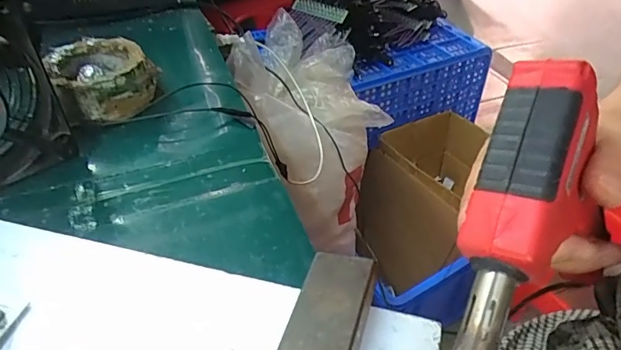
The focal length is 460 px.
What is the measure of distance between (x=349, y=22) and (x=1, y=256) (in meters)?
0.94

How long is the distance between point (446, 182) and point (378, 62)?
0.41m

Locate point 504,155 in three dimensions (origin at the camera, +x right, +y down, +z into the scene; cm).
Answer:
(6.8, -0.7, 15.7)

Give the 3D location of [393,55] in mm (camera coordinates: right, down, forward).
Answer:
(210, -300, 1143)

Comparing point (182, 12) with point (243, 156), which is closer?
point (243, 156)

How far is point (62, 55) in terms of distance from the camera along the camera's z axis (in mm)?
406

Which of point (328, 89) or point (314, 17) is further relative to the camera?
point (314, 17)

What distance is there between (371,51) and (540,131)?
98.6 centimetres

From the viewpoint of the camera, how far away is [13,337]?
216 millimetres

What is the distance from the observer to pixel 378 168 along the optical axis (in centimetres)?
111.8

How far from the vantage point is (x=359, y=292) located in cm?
20.4

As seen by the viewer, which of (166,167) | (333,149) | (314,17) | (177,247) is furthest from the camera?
(314,17)

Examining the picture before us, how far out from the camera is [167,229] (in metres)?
0.30

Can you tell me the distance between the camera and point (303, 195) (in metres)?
0.70

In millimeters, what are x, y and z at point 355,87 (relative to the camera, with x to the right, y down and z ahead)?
(103, -199, 1043)

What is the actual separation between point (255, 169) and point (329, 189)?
0.40 meters

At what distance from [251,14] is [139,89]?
3.436 ft

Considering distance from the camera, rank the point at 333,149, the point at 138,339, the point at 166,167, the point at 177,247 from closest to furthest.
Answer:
1. the point at 138,339
2. the point at 177,247
3. the point at 166,167
4. the point at 333,149

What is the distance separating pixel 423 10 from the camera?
117.7cm

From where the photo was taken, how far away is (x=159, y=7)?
1.811ft

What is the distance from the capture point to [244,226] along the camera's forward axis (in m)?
0.30

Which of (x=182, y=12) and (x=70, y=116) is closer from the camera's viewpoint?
(x=70, y=116)

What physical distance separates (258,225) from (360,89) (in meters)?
0.79
